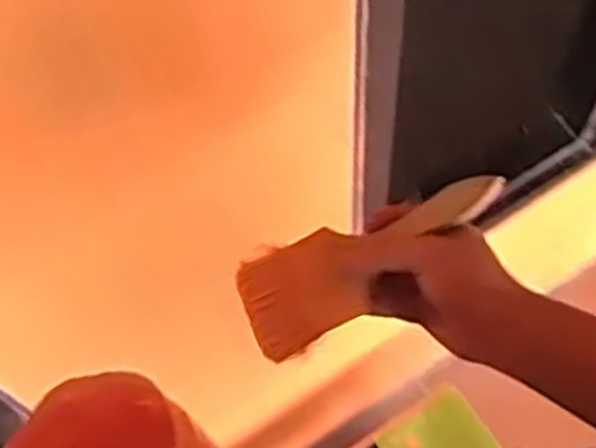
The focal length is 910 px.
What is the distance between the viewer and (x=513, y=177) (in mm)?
1382

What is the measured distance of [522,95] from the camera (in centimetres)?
136.2

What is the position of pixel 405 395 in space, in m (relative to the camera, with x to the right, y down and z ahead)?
(0.195, 0.312, 1.665)

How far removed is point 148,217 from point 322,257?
26.67 inches

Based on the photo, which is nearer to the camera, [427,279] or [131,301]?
[427,279]

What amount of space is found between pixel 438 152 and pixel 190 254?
1.317ft

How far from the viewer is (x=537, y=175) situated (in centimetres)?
134.7

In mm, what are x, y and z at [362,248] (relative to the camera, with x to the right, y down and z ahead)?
(43, 16, 605)

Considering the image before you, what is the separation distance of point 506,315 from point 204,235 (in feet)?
2.530

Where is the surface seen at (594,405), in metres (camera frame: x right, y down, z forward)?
(0.170, 0.104, 0.525)

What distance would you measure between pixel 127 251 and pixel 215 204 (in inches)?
5.41

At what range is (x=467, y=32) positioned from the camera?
1.350 m

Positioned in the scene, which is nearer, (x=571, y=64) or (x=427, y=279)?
(x=427, y=279)

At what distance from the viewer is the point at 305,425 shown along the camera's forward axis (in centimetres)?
156.0

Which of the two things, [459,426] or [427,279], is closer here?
[427,279]

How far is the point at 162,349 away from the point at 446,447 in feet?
1.487

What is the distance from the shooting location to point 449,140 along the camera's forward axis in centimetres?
137.0

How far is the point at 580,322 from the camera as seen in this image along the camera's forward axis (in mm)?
526

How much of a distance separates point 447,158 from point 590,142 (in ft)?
0.685

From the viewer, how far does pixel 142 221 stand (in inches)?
49.24

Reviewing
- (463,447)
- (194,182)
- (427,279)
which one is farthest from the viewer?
(463,447)

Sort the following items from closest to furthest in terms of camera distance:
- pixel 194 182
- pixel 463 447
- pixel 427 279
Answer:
1. pixel 427 279
2. pixel 194 182
3. pixel 463 447

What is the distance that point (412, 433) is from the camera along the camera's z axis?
1418 mm
